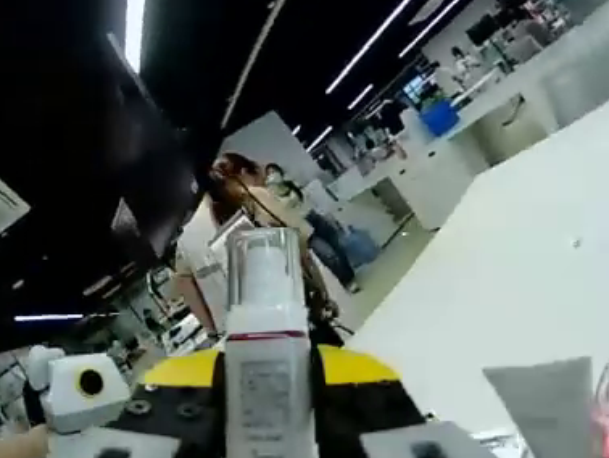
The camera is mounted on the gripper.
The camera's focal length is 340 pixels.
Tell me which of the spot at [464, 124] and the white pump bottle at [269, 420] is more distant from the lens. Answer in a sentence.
Between the spot at [464, 124] and the white pump bottle at [269, 420], the one lying at greater depth is the spot at [464, 124].
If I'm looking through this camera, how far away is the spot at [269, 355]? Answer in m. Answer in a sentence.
The camera sees the spot at [269, 355] at a depth of 0.104 m.
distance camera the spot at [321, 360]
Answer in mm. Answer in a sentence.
The spot at [321, 360] has a depth from the camera of 106 mm.
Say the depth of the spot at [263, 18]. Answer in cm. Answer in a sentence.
The estimated depth of the spot at [263, 18] from the camera is 281.1 cm.
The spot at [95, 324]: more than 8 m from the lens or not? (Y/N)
N
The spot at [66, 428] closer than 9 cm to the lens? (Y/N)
N
